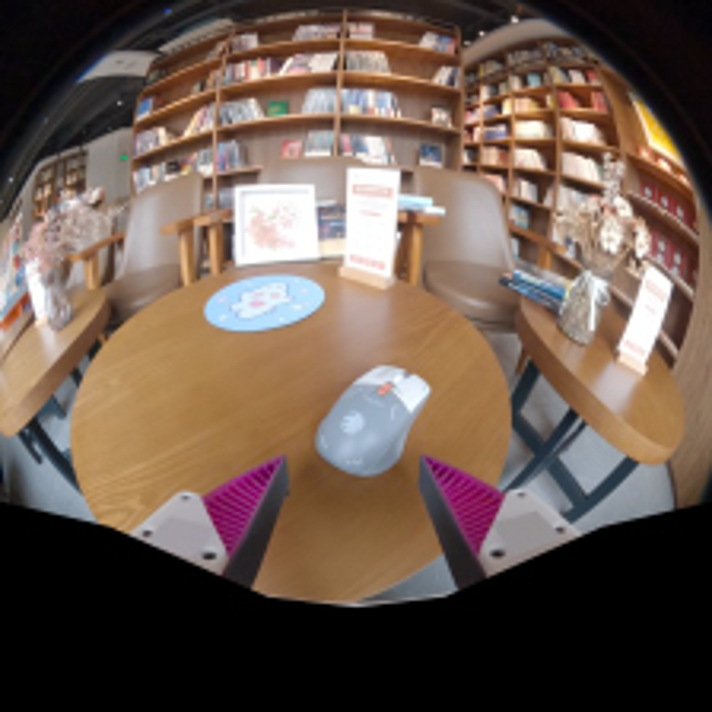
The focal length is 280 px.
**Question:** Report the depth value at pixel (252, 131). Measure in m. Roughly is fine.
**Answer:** 1.49 m

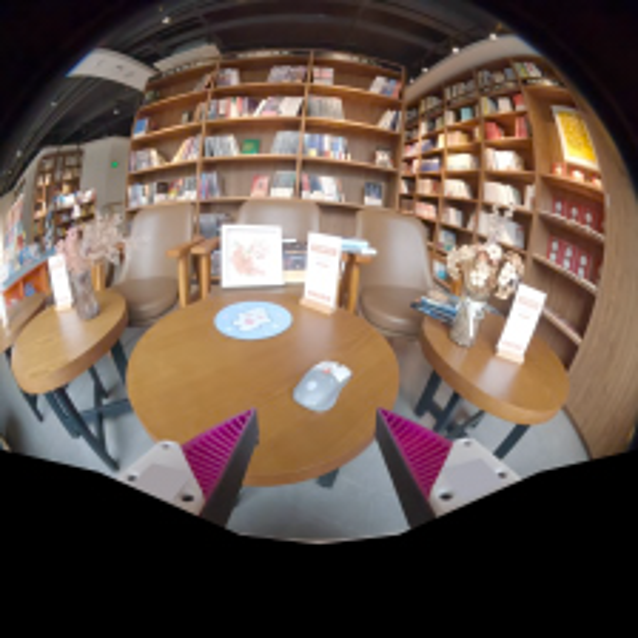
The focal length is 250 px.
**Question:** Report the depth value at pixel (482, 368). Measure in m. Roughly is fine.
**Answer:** 0.51 m

